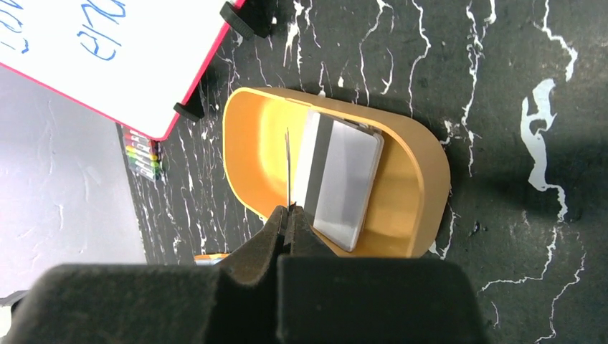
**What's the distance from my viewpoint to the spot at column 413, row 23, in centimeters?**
Depth: 18 cm.

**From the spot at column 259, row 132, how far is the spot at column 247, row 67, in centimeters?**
It comes to 7 cm.

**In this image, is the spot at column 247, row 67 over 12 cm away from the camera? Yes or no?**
yes

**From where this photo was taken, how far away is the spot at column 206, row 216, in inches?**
It's about 18 in away.

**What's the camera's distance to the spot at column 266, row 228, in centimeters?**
11 cm from the camera.

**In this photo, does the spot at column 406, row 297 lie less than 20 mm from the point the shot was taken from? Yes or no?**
no

